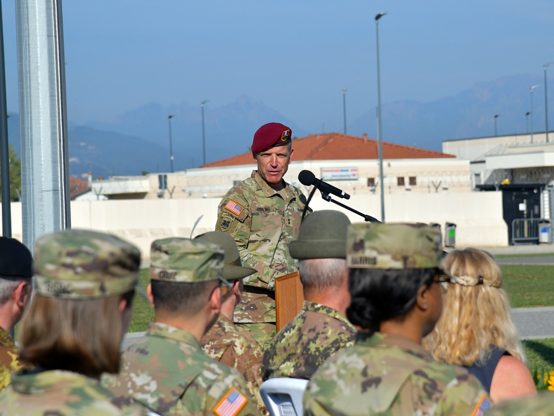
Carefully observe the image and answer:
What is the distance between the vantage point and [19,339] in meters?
3.84

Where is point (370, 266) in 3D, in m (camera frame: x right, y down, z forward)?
(0.28, 0.17, 4.65)

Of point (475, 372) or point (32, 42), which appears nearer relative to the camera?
point (475, 372)

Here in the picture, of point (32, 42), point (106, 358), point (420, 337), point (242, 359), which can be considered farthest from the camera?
point (32, 42)

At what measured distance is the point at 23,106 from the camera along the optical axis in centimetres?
1000

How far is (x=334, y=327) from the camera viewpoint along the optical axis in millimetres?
7022

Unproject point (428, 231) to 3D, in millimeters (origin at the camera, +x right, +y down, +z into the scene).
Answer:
(471, 72, 4808)

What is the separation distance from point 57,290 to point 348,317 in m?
1.35

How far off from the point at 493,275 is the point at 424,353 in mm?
1790

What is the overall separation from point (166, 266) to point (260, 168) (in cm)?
559

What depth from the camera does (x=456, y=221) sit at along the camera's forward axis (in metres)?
65.4

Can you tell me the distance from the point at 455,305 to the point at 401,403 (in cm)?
193

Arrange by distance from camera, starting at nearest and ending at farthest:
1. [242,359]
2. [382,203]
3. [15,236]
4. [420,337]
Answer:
[420,337], [242,359], [15,236], [382,203]

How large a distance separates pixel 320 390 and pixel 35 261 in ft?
3.71

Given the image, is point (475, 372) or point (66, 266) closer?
point (66, 266)

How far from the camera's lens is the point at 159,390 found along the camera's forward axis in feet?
17.5

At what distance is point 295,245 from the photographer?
7489 mm

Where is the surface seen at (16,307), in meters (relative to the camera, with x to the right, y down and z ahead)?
(-1.17, 0.45, 6.91)

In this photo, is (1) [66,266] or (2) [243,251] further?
(2) [243,251]

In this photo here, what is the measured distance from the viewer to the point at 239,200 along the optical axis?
10905mm

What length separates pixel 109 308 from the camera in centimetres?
378

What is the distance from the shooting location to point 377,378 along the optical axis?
4502 millimetres

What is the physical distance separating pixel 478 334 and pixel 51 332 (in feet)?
9.63
